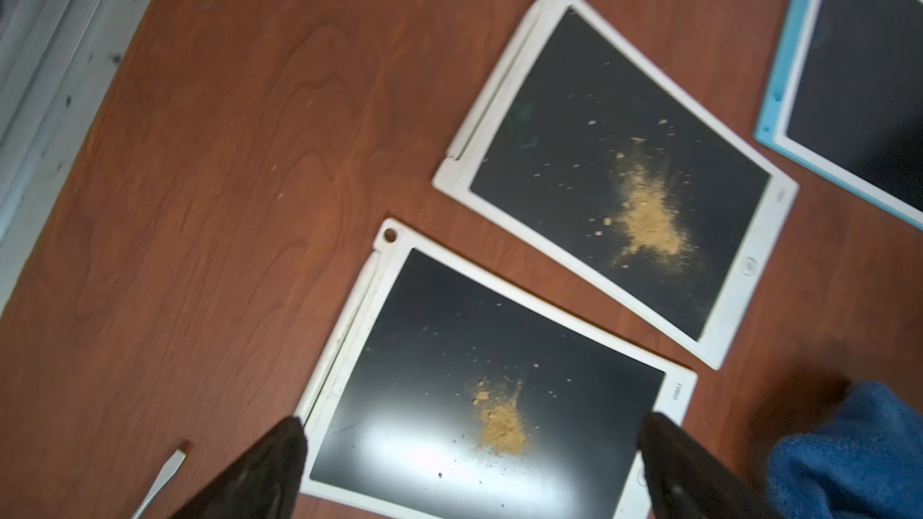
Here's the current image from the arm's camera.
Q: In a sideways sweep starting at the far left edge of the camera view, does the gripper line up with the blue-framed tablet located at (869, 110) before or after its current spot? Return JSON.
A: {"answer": "after"}
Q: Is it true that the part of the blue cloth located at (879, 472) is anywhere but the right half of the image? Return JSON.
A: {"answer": "no"}
